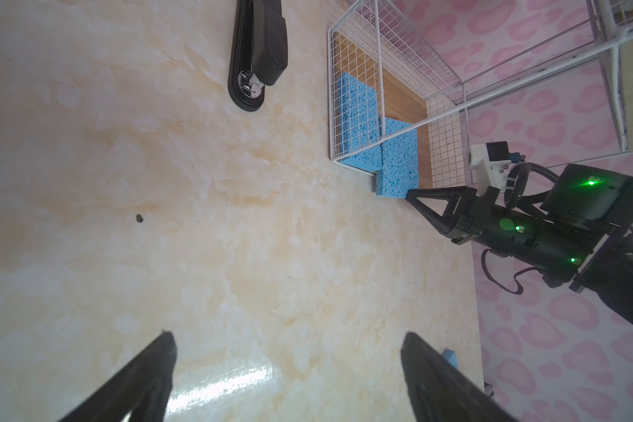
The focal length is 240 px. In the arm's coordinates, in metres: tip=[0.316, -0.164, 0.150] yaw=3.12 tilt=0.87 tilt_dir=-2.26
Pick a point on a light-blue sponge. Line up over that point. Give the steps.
Light-blue sponge: at (357, 97)
Spot straight below the gripper: (186, 298)
Offset right in the picture ≈ 0.209 m
Offset up in the picture ≈ 0.245 m
Picture right, in the arm's axes = (cos(yaw), sin(yaw)) = (cos(3.12), sin(3.12)) = (-1.000, 0.022)
Picture up, in the arm's axes = (-sin(yaw), cos(yaw)) = (-0.022, -1.000)
Move = offset right * picture right + offset up * picture up = 0.209 * (-1.000, 0.022) + 0.245 * (-0.022, -1.000) = (-0.214, -0.240) m
Target = tip + move = (0.316, -0.164) + (-0.214, -0.240) = (0.102, -0.404) m
Length of the move = sqrt((-0.214)^2 + (-0.240)^2) = 0.322 m
Lined up already (within 0.02 m)? 0.322 >= 0.02, so no
